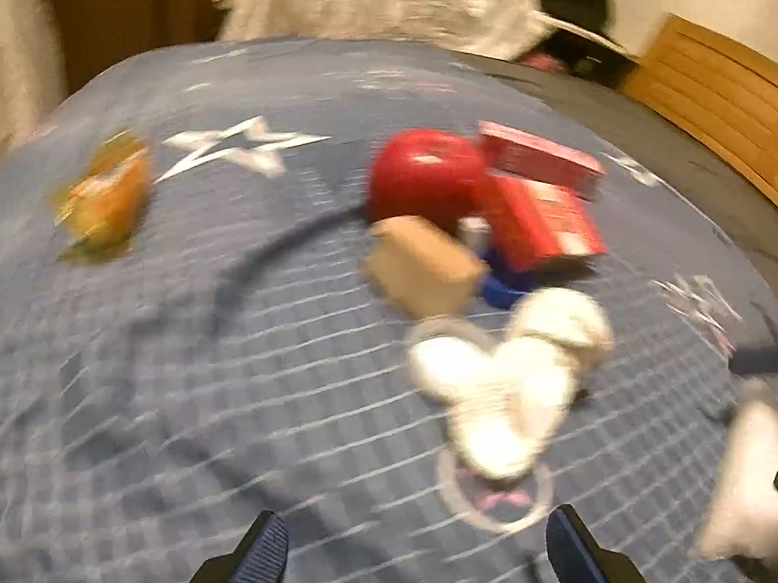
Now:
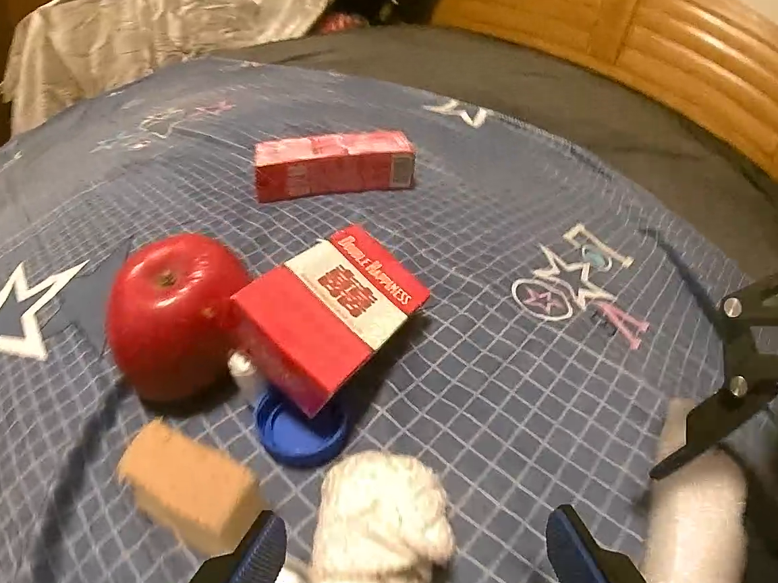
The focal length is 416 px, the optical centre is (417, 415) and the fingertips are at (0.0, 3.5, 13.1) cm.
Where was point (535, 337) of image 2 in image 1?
[663, 311]
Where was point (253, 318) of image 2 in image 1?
[501, 194]
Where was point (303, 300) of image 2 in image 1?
[531, 204]
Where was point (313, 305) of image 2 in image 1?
[537, 210]
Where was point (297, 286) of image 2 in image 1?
[530, 196]
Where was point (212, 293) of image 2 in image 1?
[469, 174]
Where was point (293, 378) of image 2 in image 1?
[518, 238]
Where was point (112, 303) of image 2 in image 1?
[379, 152]
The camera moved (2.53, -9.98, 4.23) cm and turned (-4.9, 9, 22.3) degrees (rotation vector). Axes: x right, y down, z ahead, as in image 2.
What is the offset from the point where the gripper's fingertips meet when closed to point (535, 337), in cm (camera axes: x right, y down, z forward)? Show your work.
In image 1: (663, 311)
Lens distortion: too large to triangulate
Depth by eye ≈ 21.0 cm
Right of the camera ≈ 6.2 cm
Down from the camera ≈ -4.1 cm
Offset = (right, down, depth) − fingertips = (6.2, -4.1, 21.0) − (0.0, 3.5, 13.1) = (6.2, -7.6, 7.9) cm
Between the fingers? no
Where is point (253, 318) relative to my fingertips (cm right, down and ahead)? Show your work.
In image 1: (501, 194)
Lens distortion: too large to triangulate
Depth by eye ≈ 14.2 cm
Right of the camera ≈ -6.0 cm
Down from the camera ≈ -3.6 cm
Offset = (right, down, depth) − fingertips = (-6.0, -3.6, 14.2) − (0.0, 3.5, 13.1) = (-6.0, -7.1, 1.1) cm
Between the fingers? no
